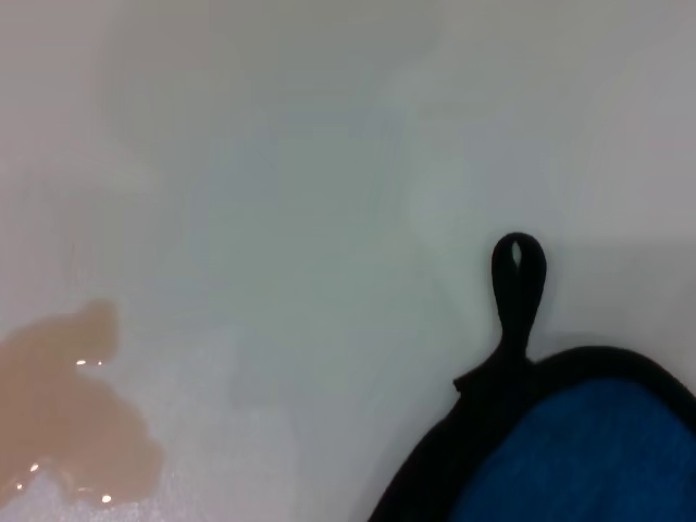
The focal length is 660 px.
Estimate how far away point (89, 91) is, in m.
0.205
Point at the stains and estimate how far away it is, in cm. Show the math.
Pixel: (65, 424)
Opposite edges: (78, 311), (81, 498)
Size in pixels = √((81 - 78)² + (498 - 311)²) = 187 px
Real size ≈ 5.1 cm
Distance from the camera = focal length · real size / size in pixels = 660 · 5.1 / 187 = 18.0 cm
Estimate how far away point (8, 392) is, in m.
0.183
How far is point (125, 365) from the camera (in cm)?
18.6
